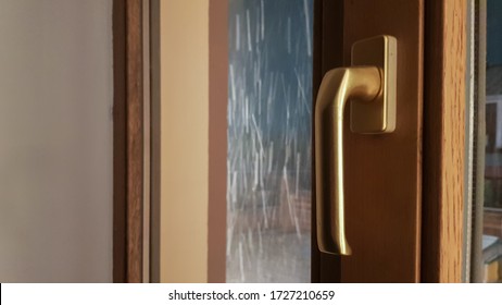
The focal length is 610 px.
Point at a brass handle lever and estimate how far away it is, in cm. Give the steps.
Position in the image: (364, 119)
Edges: (321, 249), (375, 38)
Size in the image = √((375 - 321)² + (249 - 38)²) = 218 px
Physical size ≈ 14.5 cm
Depth = focal length × physical size / size in the image = 610 × 14.5 / 218 = 40.6 cm
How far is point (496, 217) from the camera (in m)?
0.44
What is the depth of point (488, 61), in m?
0.44
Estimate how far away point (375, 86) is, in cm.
40.8
